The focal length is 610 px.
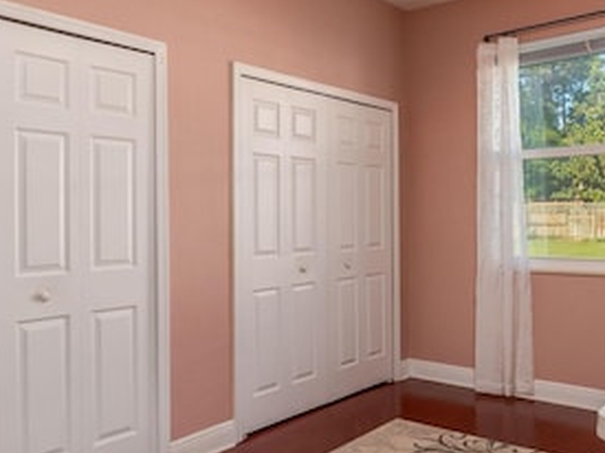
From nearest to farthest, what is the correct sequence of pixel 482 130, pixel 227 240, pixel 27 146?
pixel 27 146
pixel 227 240
pixel 482 130

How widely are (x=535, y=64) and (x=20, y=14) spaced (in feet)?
10.2

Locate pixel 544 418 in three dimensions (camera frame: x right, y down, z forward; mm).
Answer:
(1472, 1159, 3563)

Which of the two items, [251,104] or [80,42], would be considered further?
[251,104]

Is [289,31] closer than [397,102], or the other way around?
[289,31]

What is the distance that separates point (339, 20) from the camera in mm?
4115

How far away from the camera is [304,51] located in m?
3.86

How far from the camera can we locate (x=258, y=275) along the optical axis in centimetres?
360

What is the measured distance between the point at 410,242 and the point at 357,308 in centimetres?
74

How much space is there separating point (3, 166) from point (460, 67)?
3.10 metres

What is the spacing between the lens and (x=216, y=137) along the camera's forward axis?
3353mm

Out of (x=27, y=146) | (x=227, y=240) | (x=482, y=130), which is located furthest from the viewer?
(x=482, y=130)

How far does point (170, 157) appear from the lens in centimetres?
315

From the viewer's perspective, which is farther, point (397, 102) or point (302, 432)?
point (397, 102)

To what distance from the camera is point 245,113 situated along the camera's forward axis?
11.5ft

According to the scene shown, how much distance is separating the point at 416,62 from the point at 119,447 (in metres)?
3.32

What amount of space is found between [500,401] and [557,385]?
1.26 feet

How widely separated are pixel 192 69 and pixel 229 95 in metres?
0.27

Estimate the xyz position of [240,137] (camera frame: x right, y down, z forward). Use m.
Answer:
(-0.33, -0.50, 3.47)

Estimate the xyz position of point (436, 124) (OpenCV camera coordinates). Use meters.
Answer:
(1.03, -0.77, 4.49)

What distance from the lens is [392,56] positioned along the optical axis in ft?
15.0

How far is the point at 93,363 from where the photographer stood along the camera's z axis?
9.42ft

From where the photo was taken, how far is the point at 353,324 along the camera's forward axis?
425cm
